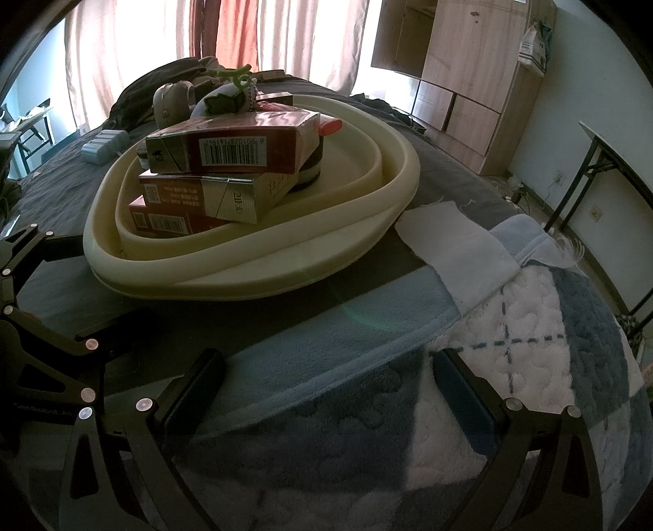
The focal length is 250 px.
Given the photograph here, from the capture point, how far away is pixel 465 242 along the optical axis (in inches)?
5.74

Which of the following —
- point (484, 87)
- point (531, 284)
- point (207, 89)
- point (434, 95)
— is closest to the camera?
point (531, 284)

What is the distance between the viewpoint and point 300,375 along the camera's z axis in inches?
3.72

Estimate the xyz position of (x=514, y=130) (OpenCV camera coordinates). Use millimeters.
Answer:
(1231, -984, 1131)

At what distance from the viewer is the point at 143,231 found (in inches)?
5.00

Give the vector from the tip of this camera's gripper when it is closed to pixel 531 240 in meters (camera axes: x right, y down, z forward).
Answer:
(0.160, -0.066, 0.025)

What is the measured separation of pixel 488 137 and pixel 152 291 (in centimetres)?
175.8

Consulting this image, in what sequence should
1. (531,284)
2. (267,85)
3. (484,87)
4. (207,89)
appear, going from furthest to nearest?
(484,87) > (267,85) > (207,89) > (531,284)

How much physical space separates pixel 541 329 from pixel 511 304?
0.028 metres

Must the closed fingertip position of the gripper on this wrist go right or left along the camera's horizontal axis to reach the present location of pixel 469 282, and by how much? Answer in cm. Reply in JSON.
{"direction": "right", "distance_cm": 7.7}

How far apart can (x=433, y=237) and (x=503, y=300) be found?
2.30 inches

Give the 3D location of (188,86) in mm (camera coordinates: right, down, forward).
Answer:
(-121, -165, 146)

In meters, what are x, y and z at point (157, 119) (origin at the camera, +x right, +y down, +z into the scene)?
(-0.143, -0.132, 0.144)

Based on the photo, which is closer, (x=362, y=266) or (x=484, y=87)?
(x=362, y=266)

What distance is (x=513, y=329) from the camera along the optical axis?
0.111 m

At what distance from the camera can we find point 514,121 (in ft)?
3.523

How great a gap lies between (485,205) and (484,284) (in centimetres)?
9.6

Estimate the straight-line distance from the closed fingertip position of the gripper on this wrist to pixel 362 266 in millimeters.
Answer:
46

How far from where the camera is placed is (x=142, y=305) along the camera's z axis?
10.9 cm

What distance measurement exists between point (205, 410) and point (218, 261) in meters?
0.058

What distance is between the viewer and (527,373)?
0.095 m

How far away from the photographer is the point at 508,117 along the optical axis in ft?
3.380

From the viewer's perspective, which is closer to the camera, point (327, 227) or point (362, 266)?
point (327, 227)

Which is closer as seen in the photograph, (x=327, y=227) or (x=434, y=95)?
(x=327, y=227)

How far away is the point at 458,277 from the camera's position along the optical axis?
0.128 m

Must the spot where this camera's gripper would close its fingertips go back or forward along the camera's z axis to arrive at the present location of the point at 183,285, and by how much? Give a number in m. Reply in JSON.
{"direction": "back", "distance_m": 0.044}

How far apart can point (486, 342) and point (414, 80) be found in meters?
2.086
